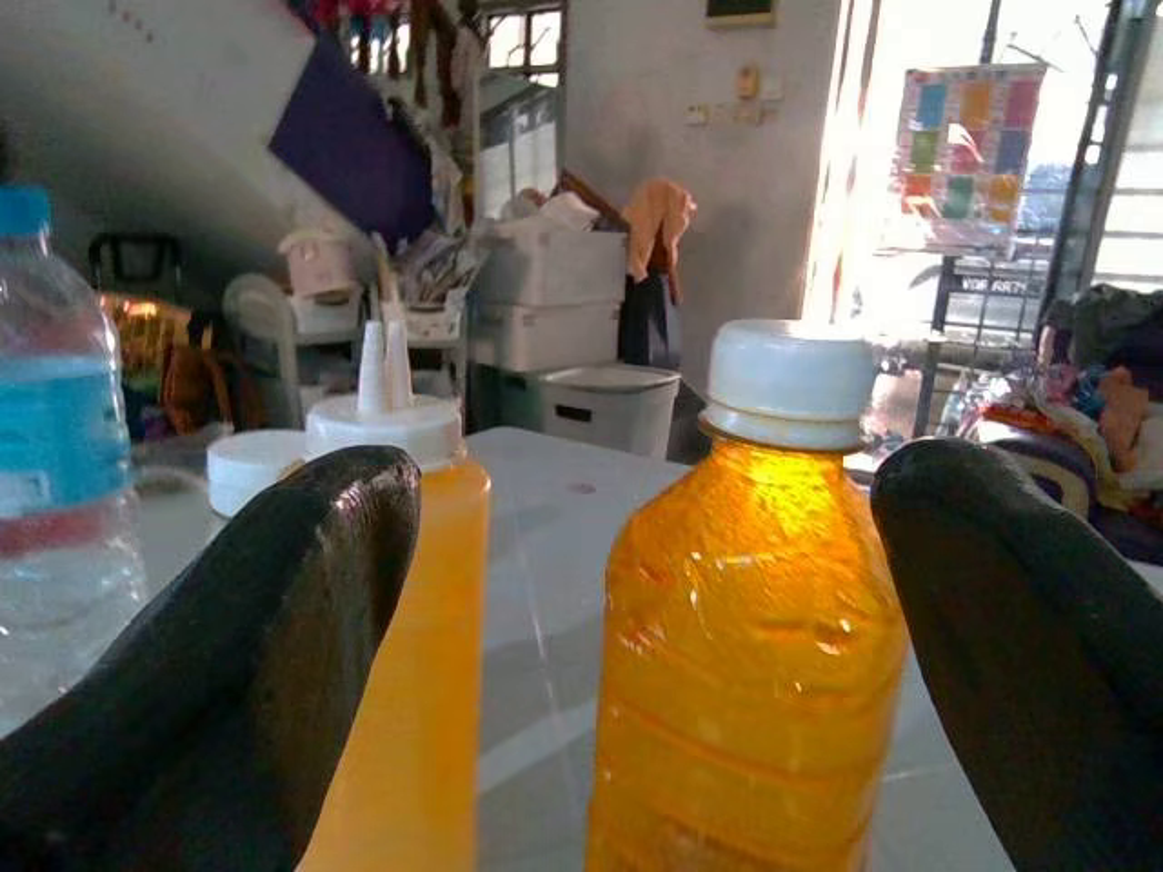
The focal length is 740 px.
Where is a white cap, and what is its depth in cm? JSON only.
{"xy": [789, 386], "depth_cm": 12.4}
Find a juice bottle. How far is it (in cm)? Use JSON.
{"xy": [753, 654], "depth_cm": 12.5}
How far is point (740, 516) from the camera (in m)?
0.129
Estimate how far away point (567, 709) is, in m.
0.346
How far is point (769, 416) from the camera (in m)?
0.127
